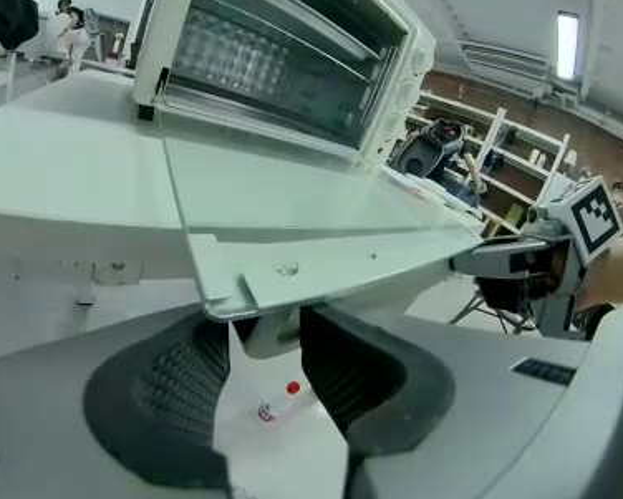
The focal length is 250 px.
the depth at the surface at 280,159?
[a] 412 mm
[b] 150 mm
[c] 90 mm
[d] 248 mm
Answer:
[d] 248 mm
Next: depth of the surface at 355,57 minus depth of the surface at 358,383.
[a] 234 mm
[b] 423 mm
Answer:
[a] 234 mm
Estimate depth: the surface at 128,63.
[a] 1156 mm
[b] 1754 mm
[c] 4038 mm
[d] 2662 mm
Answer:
[d] 2662 mm
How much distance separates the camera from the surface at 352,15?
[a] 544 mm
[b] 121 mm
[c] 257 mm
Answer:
[c] 257 mm
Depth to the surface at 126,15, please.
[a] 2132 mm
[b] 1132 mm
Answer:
[a] 2132 mm
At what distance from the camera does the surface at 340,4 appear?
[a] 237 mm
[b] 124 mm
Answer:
[a] 237 mm
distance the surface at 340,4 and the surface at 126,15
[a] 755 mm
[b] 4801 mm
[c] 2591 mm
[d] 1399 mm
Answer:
[b] 4801 mm
